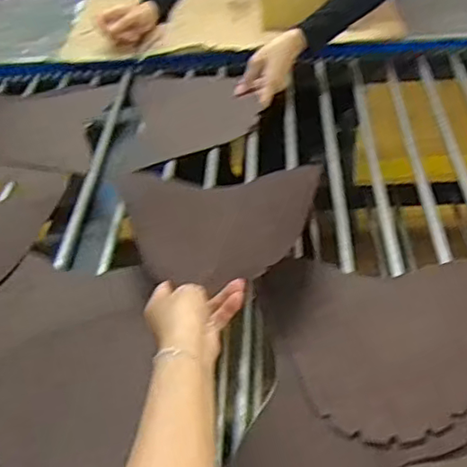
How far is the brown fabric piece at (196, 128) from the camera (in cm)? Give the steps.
Endpoints: (116, 151), (259, 106)
Real span ≈ 23.7 cm
Span in pixels = √((259 − 116)² + (151 − 106)²) = 150 px
Focal length ≈ 590 px
Depth = focal length × real span / span in pixels = 590 × 23.7 / 150 = 93.2 cm
